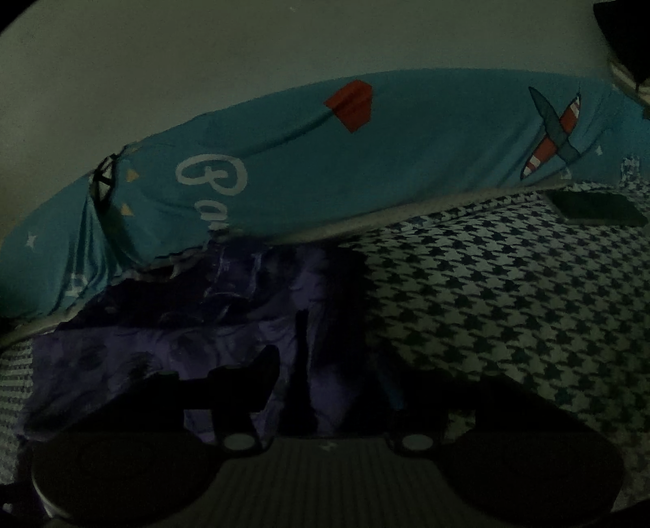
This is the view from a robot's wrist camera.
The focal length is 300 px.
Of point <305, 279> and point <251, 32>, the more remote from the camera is point <251, 32>.
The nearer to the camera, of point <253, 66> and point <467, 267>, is point <467, 267>.
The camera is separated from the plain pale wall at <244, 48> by 300 mm.
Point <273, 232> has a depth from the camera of 340 mm.
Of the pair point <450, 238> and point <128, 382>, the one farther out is point <450, 238>.
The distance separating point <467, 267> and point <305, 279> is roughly 147 mm.
